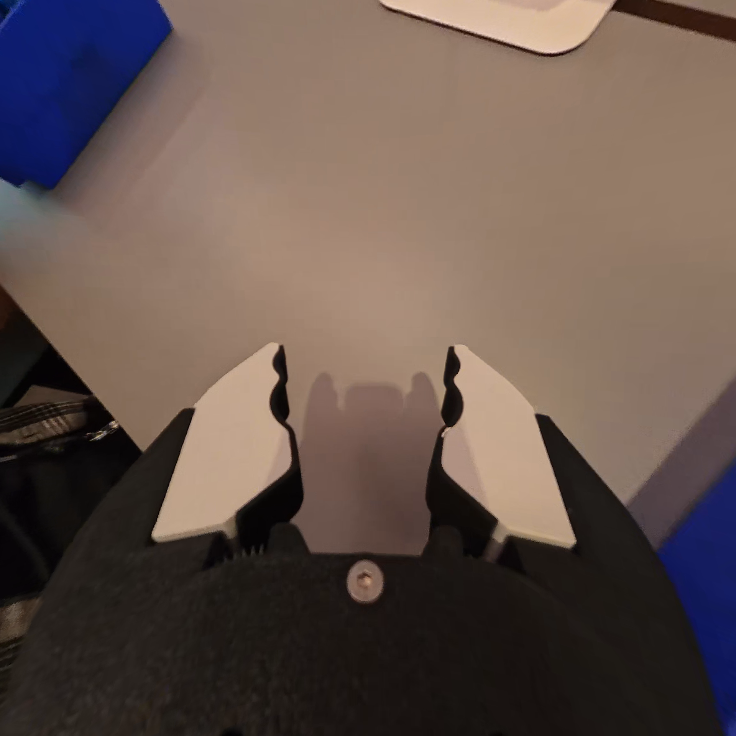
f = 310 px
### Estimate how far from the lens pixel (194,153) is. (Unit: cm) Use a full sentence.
The camera is separated from pixel (194,153) by 35.5 centimeters.

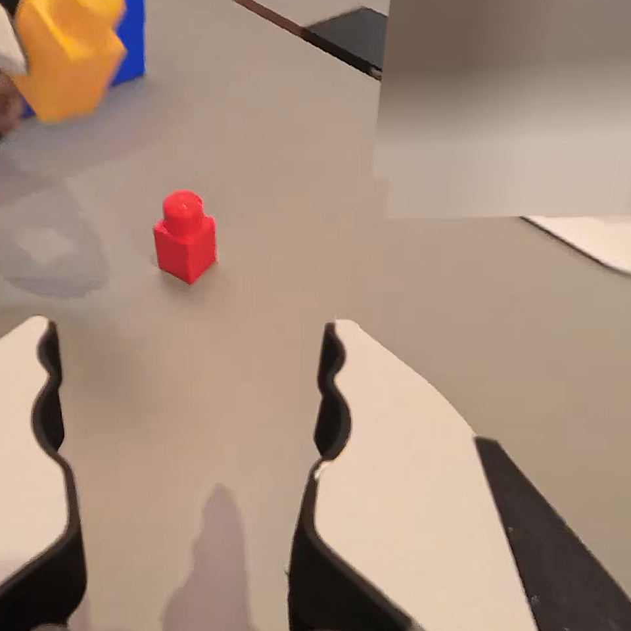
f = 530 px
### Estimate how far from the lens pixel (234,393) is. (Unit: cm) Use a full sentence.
The camera is separated from pixel (234,393) by 31.7 centimeters.

